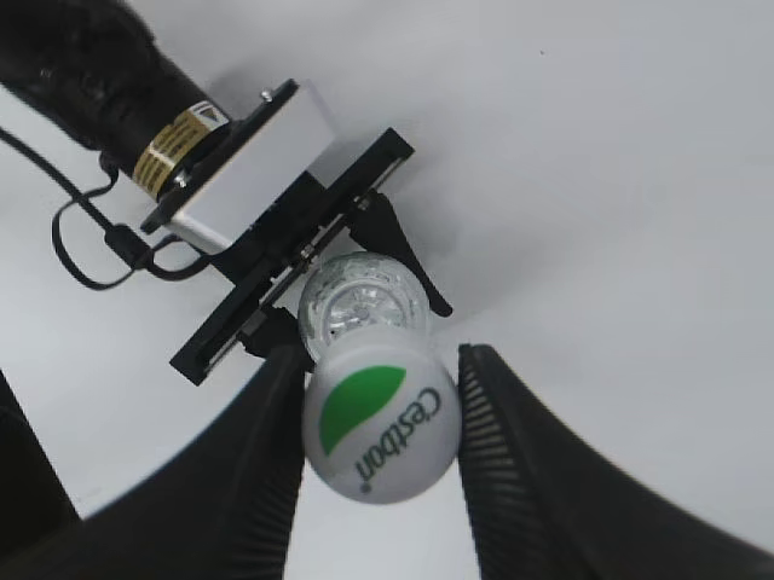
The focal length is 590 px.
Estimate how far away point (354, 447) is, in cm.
10.9
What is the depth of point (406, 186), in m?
0.369
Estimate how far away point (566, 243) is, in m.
0.363
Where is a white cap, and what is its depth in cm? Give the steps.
Location: (381, 422)
Opposite edges: (382, 325), (382, 503)
Span in the image = 503 - 325 = 178 px
True span ≈ 3.3 cm
Depth = focal length × true span / span in the image = 590 × 3.3 / 178 = 10.9 cm
